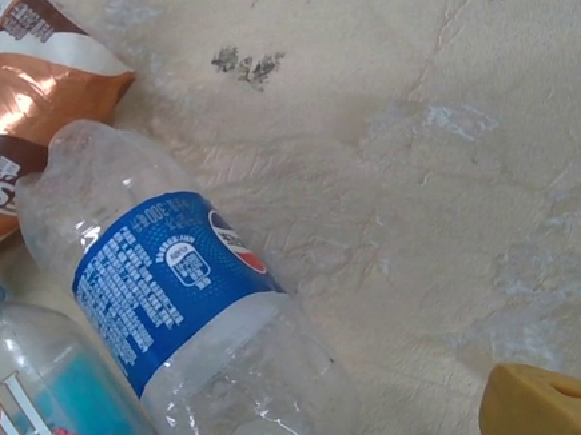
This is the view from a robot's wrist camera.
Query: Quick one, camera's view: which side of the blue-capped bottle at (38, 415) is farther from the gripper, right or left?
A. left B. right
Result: A
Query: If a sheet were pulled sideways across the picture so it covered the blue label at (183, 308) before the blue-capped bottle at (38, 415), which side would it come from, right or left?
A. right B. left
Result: A
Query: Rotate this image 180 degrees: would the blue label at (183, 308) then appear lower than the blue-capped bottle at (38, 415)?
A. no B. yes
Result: B
